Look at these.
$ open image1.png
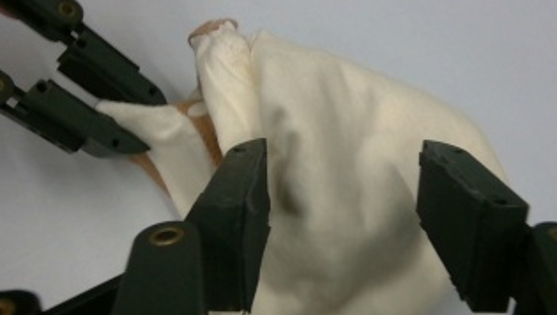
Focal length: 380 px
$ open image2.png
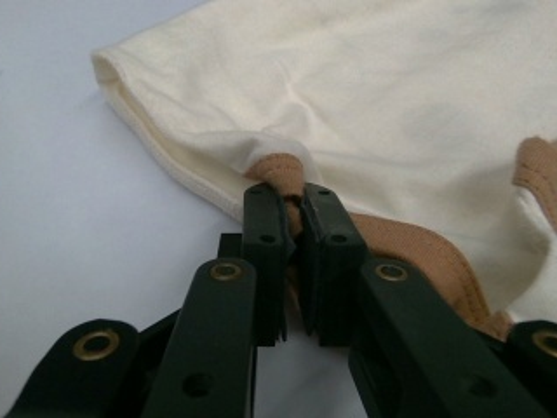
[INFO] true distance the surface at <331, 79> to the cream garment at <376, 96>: 0.7 in
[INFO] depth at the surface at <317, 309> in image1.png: 4.7 in
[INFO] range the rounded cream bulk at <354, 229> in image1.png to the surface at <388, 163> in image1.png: 0.9 in
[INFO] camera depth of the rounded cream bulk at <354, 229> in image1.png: 4.0 in
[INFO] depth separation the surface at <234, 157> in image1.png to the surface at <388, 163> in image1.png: 0.9 in
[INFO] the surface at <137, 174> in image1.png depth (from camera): 6.2 in
